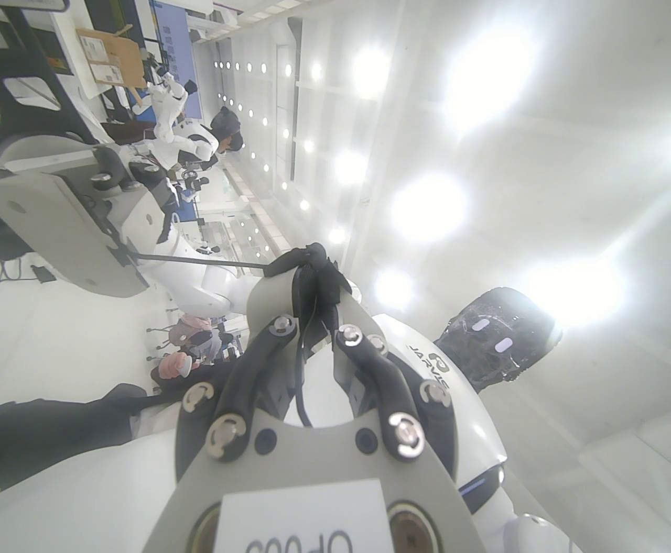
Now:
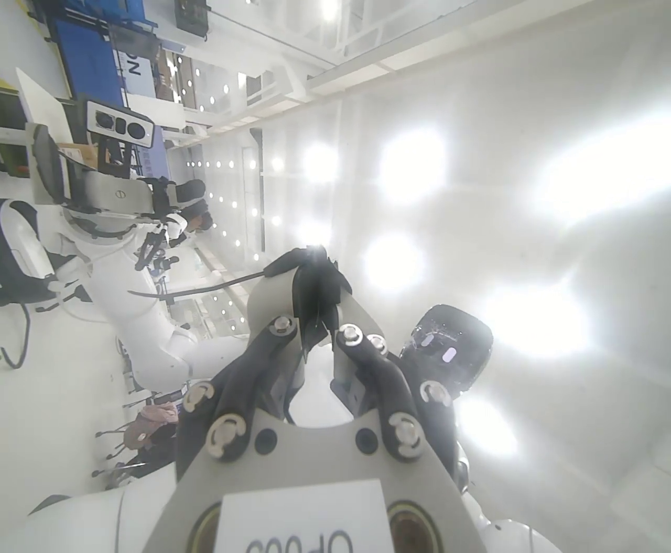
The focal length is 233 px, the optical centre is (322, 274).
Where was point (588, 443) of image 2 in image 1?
[583, 409]
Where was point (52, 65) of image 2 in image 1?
out of view
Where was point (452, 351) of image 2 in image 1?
[508, 341]
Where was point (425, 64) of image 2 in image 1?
out of view
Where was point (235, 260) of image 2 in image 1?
[263, 186]
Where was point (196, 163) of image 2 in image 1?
[224, 64]
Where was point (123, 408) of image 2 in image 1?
[166, 311]
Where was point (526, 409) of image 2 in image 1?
[531, 371]
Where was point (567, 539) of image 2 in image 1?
[529, 471]
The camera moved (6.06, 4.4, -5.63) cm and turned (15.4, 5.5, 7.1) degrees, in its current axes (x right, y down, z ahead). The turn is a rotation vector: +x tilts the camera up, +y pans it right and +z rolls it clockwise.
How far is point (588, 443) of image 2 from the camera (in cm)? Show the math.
In image 1: (583, 409)
Lens distortion: small
With the camera's turn undone = (583, 409) rotated by (-15.4, -5.5, -7.1) degrees = (598, 449)
Disparity in x = 598 - 588 = 10 px
Pixels from centre = 598 - 322 = 276 px
Depth = (focal length * move right - pixels from centre * move ahead) / disparity = (233 * 6.06 - 276 * (-5.63)) / 10 = (1411.98 - (-1553.88)) / 10 = 2965.86 / 10 = 296.6 cm
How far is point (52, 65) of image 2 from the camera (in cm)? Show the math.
In image 1: out of view, so can't triangulate
Depth by eye ≈ 364.9 cm
